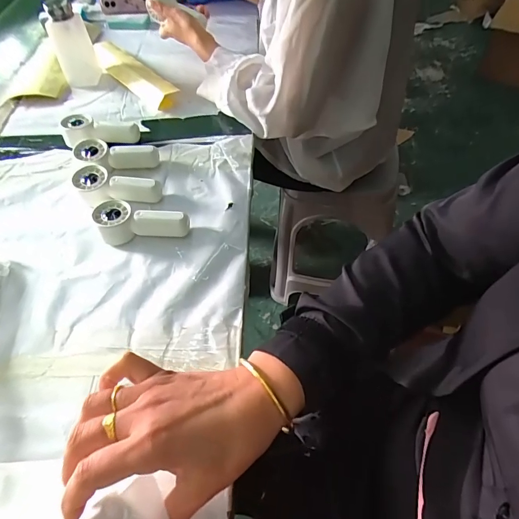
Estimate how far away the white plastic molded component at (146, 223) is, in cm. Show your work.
Endpoints: (96, 226), (185, 213)
Actual size ≈ 10.6 cm
Size in the image = √((185 − 96)² + (226 − 213)²) = 90 px
Focal length ≈ 390 px
Depth = focal length × actual size / size in the image = 390 × 10.6 / 90 = 45.9 cm
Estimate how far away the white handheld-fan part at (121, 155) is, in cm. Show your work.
Endpoints: (72, 151), (159, 160)
Actual size ≈ 12.1 cm
Size in the image = √((159 − 72)² + (160 − 151)²) = 87 px
Depth = focal length × actual size / size in the image = 390 × 12.1 / 87 = 54.2 cm
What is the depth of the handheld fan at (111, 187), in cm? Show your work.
Endpoints: (74, 187), (158, 181)
Actual size ≈ 10.9 cm
Size in the image = √((158 − 74)² + (187 − 181)²) = 84 px
Depth = focal length × actual size / size in the image = 390 × 10.9 / 84 = 50.6 cm
